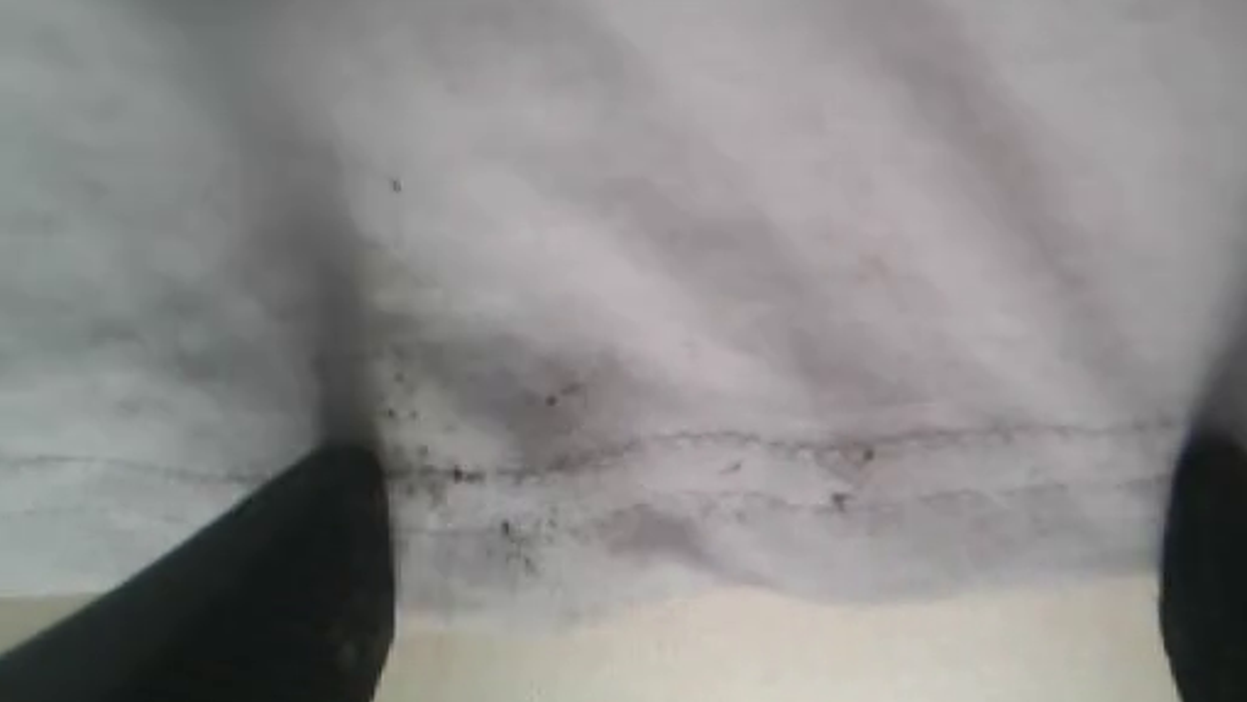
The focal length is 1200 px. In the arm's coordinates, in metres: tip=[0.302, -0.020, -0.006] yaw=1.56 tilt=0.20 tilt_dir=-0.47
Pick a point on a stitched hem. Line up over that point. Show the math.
Stitched hem: pixel (781, 446)
Spot straight below the gripper: (772, 492)
Gap right in the image: about 0.000 m
Gap up in the image: about 0.005 m
Image right, in the arm's axes = (cos(yaw), sin(yaw)) = (cos(1.56), sin(1.56)) = (0.011, 1.000)
Image up, in the arm's axes = (-sin(yaw), cos(yaw)) = (-1.000, 0.011)
Move = gap right * image right + gap up * image up = 0.000 * (0.011, 1.000) + 0.005 * (-1.000, 0.011) = (-0.005, 0.000) m
New position = tip + move = (0.302, -0.020) + (-0.005, 0.000) = (0.297, -0.020) m
Length of the move = sqrt((-0.005)^2 + 0.000^2) = 0.005 m
Lined up already (within 0.02 m)? 0.005 < 0.02, so yes
